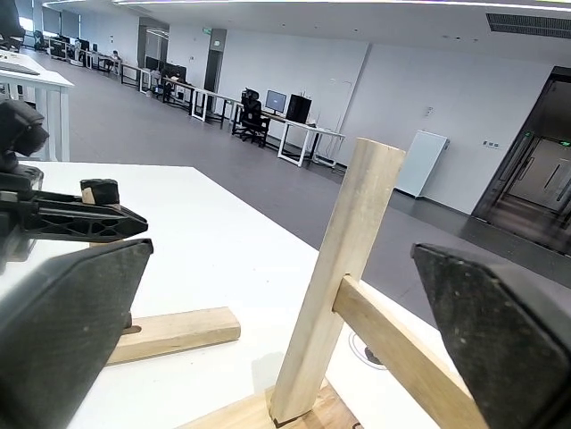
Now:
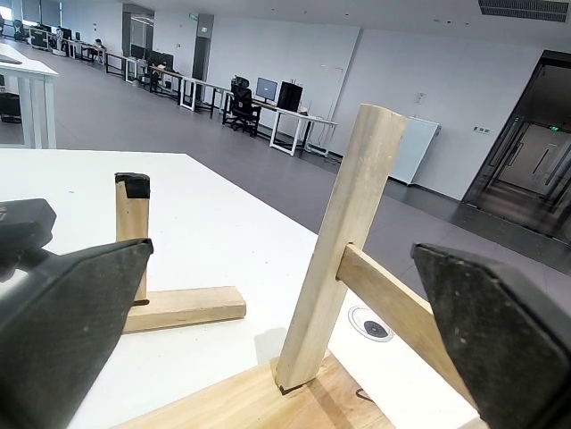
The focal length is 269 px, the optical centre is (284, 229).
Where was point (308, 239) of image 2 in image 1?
[309, 254]
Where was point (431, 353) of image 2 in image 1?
[426, 398]
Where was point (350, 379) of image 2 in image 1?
[347, 412]
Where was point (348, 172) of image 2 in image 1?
[345, 204]
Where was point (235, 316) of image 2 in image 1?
[229, 339]
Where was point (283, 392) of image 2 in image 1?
[277, 425]
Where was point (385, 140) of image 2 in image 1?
[383, 174]
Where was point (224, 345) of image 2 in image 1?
[219, 370]
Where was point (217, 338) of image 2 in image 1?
[212, 362]
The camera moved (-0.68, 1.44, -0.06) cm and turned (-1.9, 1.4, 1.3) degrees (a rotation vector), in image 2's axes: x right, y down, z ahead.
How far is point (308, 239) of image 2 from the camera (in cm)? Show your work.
Match in image 1: (309, 254)
Lens distortion: small
With the camera's turn undone = (309, 254) rotated by (1.9, -1.4, -1.3) degrees = (303, 244)
Shift in x = 303 - 308 = -5 px, too small to triangulate
Depth ≈ 51.2 cm
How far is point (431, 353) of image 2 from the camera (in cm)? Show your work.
Match in image 1: (426, 398)
Lens distortion: small
With the camera's turn undone = (426, 398) rotated by (1.9, -1.4, -1.3) degrees = (419, 381)
Shift in y = 381 - 353 = 28 px
Pixels from centre = 381 - 229 = 152 px
Depth = (focal length × move down - pixels from centre × move ahead) / shift = (269 × 1.44 - 152 × (-0.06)) / 28 = (387.36 - (-9.12)) / 28 = 396.48 / 28 = 14.2 cm
